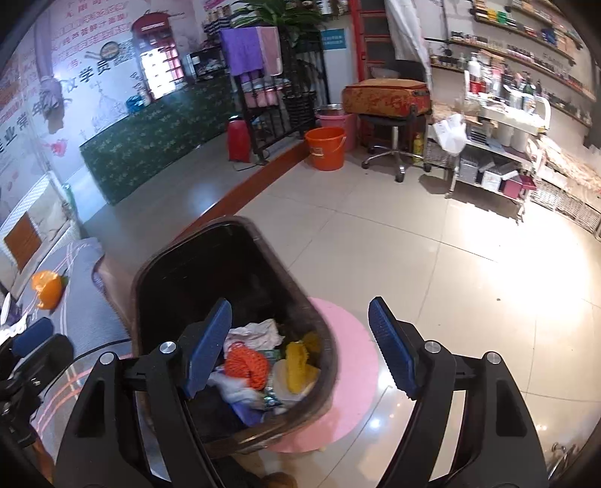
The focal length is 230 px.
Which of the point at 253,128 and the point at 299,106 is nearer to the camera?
the point at 253,128

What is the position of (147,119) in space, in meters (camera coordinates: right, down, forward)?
(-1.545, -1.234, 1.666)

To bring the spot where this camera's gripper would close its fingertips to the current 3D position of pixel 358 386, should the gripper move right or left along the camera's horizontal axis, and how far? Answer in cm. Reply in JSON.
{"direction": "right", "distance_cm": 10.6}

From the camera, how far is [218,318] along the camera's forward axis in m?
0.093

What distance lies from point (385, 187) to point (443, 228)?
1.498ft

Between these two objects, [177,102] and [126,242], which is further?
[177,102]

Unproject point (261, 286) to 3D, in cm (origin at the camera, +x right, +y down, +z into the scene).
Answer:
(-7.1, 7.3, 38.4)

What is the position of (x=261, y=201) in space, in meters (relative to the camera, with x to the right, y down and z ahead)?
(-0.262, -0.268, 1.431)

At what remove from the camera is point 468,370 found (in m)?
0.059

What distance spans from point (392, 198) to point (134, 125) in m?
2.347

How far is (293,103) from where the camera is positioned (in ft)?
5.400

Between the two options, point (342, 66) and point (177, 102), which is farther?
point (177, 102)

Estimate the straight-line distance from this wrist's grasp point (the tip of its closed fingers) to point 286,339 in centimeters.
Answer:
34.2

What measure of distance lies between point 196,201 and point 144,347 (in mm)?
1286

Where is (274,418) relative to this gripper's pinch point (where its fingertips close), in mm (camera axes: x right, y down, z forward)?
(-22, 92, 4)

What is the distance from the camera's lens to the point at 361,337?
45.1 cm

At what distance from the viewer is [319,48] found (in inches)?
59.06

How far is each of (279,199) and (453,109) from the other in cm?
147.8

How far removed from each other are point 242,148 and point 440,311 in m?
1.564

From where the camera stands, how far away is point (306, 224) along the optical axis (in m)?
1.192

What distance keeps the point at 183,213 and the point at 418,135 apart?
1668 mm

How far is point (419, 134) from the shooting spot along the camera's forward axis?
1.382 metres

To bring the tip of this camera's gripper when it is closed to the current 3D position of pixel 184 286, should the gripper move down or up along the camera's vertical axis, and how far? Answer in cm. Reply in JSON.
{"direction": "down", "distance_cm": 3.3}

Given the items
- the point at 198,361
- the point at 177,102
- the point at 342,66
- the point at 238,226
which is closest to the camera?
the point at 198,361

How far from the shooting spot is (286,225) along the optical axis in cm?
121.3

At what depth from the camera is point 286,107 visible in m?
1.640

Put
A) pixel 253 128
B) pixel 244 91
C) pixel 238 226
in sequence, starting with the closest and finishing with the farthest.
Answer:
pixel 238 226
pixel 244 91
pixel 253 128
